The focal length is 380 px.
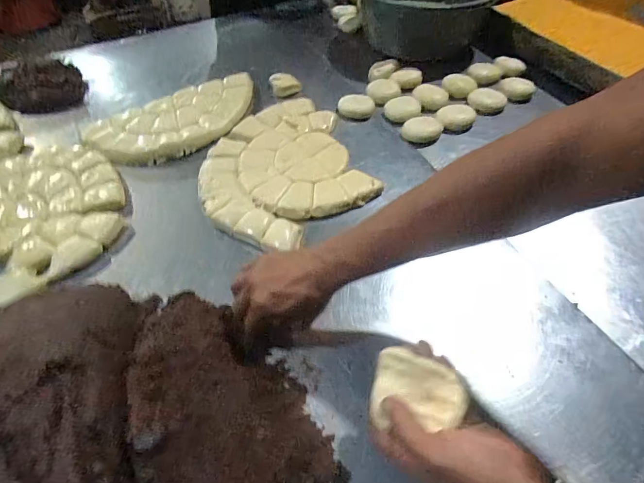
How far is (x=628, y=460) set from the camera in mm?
342

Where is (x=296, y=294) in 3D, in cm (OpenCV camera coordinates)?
(-2.4, 5.0, 35.5)

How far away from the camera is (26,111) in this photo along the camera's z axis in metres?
0.738

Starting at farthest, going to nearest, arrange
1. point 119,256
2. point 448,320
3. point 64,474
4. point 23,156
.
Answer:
point 23,156, point 119,256, point 448,320, point 64,474

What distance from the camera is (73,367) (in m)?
0.315

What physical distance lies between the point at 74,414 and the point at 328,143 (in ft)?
1.571

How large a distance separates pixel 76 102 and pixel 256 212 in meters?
0.521

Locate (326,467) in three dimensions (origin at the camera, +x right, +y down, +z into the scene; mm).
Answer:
(4, 208, 346)

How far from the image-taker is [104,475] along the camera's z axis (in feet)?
0.887

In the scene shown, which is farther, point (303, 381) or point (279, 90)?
point (279, 90)

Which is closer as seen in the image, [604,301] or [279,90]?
[604,301]

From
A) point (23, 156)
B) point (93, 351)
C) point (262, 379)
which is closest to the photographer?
point (93, 351)

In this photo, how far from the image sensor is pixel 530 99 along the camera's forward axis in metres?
0.688

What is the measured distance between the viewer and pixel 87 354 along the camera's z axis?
1.078ft

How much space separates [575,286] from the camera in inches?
18.00

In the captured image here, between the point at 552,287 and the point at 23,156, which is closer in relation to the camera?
the point at 552,287

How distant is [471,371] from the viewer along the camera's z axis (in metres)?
0.402

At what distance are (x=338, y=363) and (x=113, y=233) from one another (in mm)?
359

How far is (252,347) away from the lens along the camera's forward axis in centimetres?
41.2

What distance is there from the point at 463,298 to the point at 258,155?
1.215 ft

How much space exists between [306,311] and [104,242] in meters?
0.330

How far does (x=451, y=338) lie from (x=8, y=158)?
753 millimetres

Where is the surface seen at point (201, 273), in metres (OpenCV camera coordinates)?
(-0.156, 0.041, 0.487)
